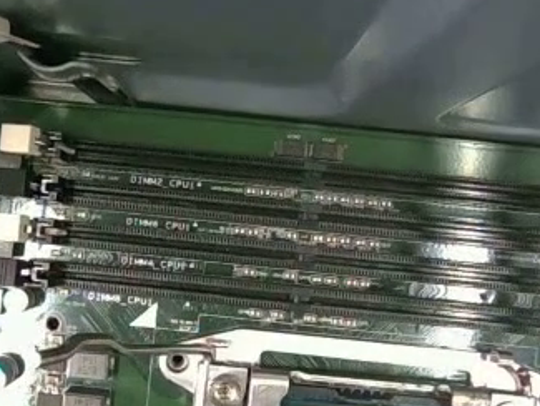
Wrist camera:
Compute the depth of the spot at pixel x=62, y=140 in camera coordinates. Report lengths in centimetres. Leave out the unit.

15.7

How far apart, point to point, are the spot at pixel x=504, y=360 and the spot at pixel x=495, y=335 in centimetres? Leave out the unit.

0.7

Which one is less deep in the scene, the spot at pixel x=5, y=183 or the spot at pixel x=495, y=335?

spot at pixel x=5, y=183

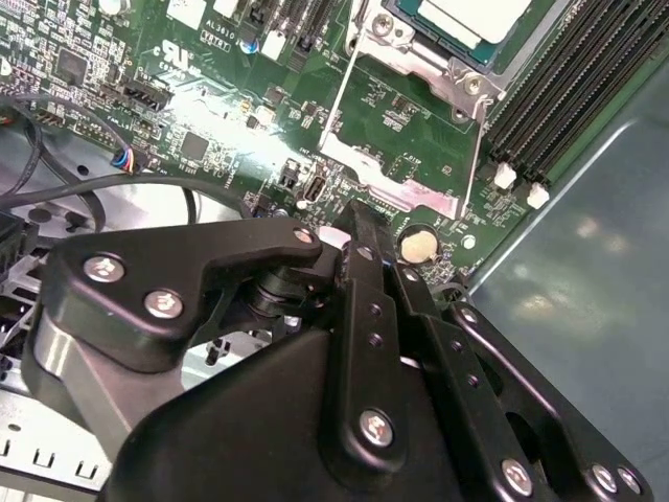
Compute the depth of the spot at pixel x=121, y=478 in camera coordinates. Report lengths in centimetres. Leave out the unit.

4.9

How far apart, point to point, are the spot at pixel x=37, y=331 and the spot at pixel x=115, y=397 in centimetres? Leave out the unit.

2.2

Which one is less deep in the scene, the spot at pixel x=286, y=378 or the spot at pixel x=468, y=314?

spot at pixel x=286, y=378

